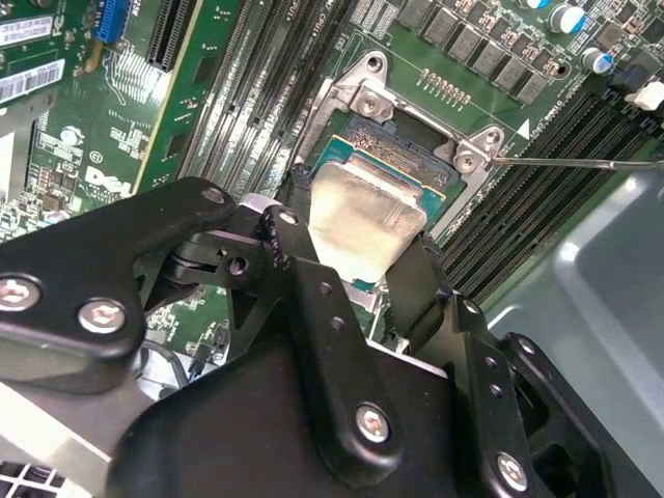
Any idea how far the spot at pixel [245, 83] is from the cpu at pixel [363, 218] in inches? Answer in JSON.
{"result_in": 2.6}
What's the distance to the cpu at pixel [363, 218] from the camera position in inches? Answer in JSON.
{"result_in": 5.7}
Distance of the spot at pixel [254, 28] from the lens in inches? Answer in JSON.
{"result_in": 5.6}
What depth would a depth sensor at the camera report for the spot at pixel [591, 337] in inches? Answer in JSON.
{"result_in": 6.4}
What's the depth of the spot at pixel [616, 37] in this frame in inches? Answer in JSON.
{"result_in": 5.6}
Range to the spot at pixel [556, 181] in inches? Answer in JSON.
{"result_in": 6.8}
